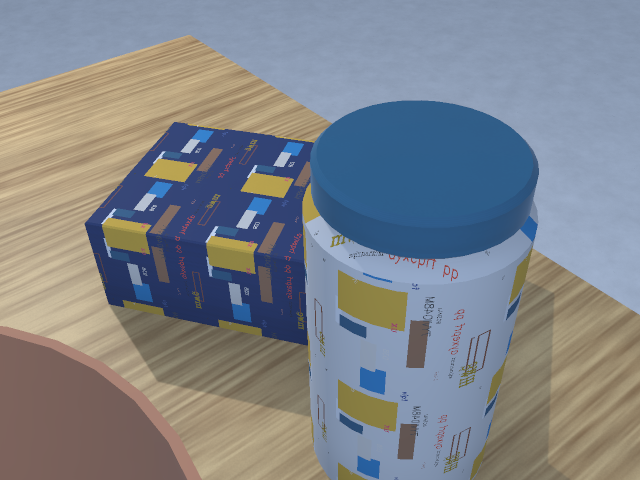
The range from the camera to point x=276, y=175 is 36 centimetres.
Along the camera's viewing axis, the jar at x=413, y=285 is 19 centimetres out.
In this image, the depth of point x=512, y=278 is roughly 20 centimetres.
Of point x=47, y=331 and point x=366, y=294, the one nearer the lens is point x=366, y=294.
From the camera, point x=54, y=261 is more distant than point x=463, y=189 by 21 centimetres.
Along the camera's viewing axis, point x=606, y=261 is 147 centimetres out.
